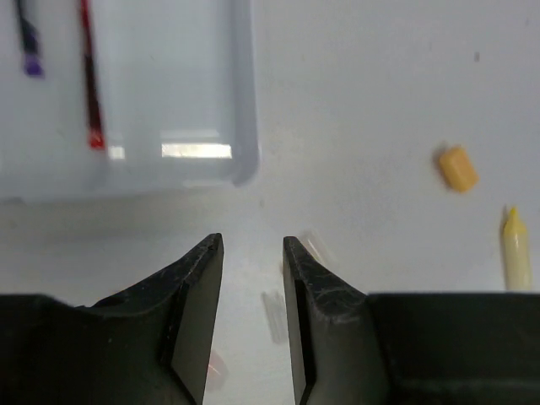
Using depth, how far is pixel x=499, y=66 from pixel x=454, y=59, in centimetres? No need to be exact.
5 centimetres
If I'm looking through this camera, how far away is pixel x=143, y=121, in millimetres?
221 millimetres
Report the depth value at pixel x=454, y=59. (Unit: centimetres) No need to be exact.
29 centimetres
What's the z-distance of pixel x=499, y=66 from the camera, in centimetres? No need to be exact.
31 centimetres
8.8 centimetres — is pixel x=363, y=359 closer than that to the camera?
yes
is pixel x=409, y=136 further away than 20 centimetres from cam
yes
